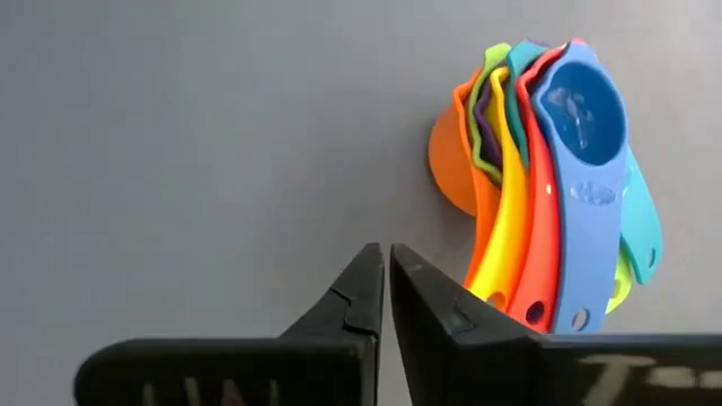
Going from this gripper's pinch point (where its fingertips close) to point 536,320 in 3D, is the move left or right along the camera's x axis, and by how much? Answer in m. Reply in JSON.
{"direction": "right", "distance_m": 0.063}

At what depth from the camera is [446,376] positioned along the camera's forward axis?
0.198 ft

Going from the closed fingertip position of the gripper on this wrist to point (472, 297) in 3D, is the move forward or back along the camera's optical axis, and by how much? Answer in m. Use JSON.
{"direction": "back", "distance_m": 0.036}

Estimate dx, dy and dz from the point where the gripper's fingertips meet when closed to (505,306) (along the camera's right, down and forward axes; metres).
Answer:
(0.049, 0.023, 0.040)

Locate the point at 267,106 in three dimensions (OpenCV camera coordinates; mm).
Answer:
(-49, -53, 201)

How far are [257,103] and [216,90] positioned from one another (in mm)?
22

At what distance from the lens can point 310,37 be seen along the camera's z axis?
21.7 cm

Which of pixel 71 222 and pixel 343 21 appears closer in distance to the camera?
pixel 71 222

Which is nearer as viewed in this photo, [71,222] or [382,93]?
[71,222]

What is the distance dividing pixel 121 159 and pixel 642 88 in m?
0.357

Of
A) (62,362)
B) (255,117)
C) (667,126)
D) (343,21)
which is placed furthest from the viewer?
(667,126)

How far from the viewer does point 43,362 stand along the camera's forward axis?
0.153 m

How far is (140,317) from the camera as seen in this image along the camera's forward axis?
0.542 ft

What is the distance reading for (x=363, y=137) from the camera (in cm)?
21.2

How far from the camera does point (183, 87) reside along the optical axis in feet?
0.630

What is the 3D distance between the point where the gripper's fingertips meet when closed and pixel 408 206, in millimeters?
104

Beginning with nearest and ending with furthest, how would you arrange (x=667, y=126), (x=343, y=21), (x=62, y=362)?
1. (x=62, y=362)
2. (x=343, y=21)
3. (x=667, y=126)

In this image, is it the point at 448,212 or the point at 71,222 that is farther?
the point at 448,212

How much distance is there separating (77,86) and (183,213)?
0.268ft

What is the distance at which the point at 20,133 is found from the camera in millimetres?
168

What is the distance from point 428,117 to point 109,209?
0.176 metres

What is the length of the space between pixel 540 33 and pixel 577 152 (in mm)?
149

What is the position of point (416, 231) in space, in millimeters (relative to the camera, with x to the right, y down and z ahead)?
(33, 15, 208)

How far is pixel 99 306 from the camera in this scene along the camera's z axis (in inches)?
6.38

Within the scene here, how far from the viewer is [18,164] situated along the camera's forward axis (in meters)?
0.166

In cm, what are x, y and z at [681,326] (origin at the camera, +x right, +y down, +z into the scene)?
(21.9, 8.3, 24.8)

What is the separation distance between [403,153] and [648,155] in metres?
0.195
